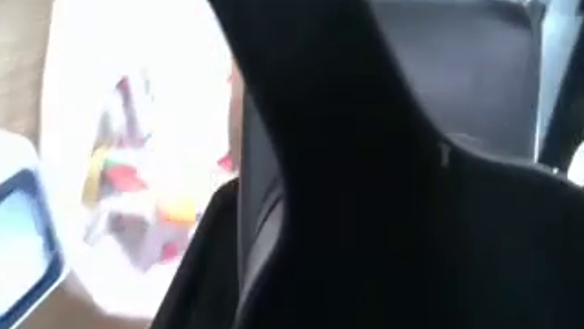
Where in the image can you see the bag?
[125,137]

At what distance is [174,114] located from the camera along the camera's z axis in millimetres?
592

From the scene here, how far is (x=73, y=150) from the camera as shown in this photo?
0.44m

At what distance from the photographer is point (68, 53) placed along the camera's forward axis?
17.45 inches

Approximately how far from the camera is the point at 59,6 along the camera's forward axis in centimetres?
45.1

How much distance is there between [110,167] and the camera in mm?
554

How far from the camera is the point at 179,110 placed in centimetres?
58.9

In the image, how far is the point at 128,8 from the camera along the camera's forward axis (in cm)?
44.2
